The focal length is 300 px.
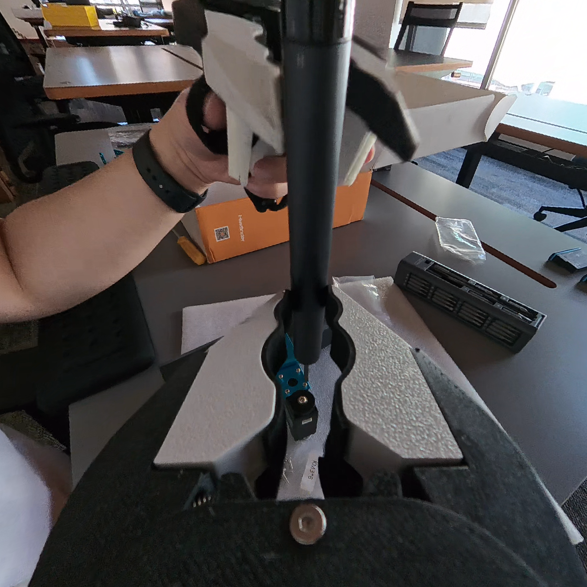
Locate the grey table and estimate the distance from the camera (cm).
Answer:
(515, 403), 26.9 cm

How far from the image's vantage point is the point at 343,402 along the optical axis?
74 mm

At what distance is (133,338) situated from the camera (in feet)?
1.043

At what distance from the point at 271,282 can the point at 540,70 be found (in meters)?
3.861

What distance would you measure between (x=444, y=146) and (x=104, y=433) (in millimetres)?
648

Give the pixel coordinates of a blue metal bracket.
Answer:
(290,378)

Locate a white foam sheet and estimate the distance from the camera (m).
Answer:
(219, 319), 0.361 m

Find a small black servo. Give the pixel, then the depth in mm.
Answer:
(300,417), 213 mm

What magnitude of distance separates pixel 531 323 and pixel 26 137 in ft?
6.580

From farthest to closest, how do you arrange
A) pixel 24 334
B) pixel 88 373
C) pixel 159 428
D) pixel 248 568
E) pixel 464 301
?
pixel 24 334 > pixel 464 301 > pixel 88 373 > pixel 159 428 > pixel 248 568

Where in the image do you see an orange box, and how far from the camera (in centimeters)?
[265, 227], 45.1 centimeters

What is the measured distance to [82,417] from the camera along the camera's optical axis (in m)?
0.274

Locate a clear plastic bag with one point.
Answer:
(457, 238)

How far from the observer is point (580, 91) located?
2.547 meters

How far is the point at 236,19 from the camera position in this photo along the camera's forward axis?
14.8 centimetres

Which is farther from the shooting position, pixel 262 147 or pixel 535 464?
pixel 535 464

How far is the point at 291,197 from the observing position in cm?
10.1

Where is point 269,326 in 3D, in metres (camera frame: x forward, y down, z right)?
(0.106, 0.012, -0.008)

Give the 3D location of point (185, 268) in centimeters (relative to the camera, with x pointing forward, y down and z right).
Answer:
(44.0, -3.3, -15.0)

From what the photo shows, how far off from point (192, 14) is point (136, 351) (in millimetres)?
266

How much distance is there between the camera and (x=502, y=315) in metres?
0.311

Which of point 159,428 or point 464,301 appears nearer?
point 159,428

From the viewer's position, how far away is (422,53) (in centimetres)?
211.8
